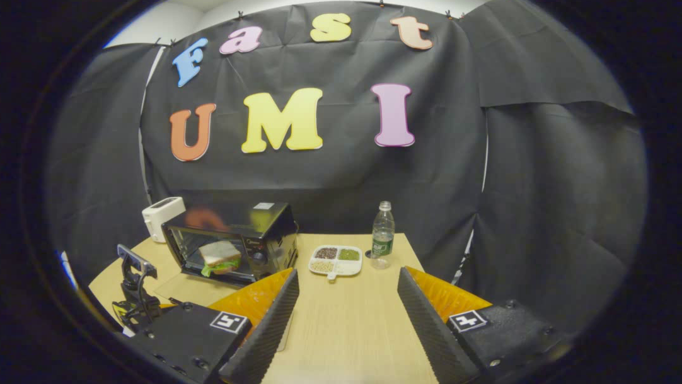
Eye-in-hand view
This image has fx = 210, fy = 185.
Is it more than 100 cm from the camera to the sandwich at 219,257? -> No.
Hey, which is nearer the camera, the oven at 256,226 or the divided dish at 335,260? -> The oven.
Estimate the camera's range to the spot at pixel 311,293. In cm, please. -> Approximately 45 cm.
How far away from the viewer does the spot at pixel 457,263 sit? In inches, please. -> Approximately 35 in.
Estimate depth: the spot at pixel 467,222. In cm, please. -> Approximately 81 cm.
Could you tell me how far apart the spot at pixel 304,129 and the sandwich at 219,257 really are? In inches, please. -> Approximately 23 in.
